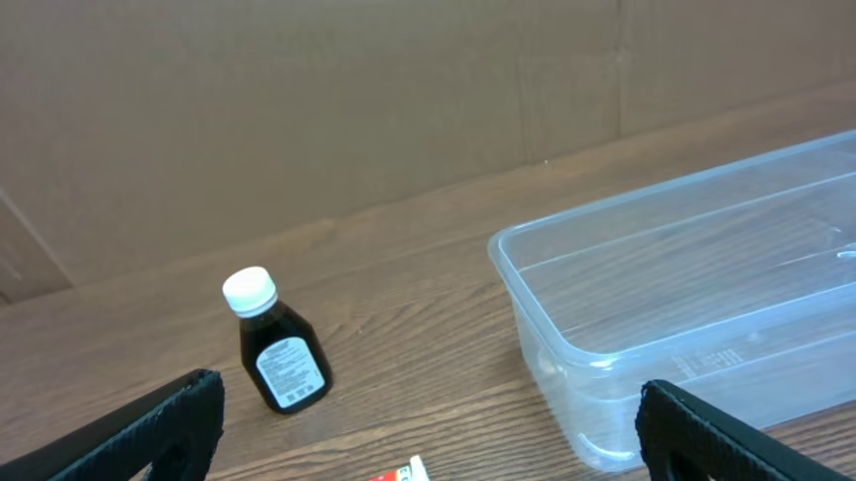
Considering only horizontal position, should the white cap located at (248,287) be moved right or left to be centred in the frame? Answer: right
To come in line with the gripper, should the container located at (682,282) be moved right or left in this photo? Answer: left
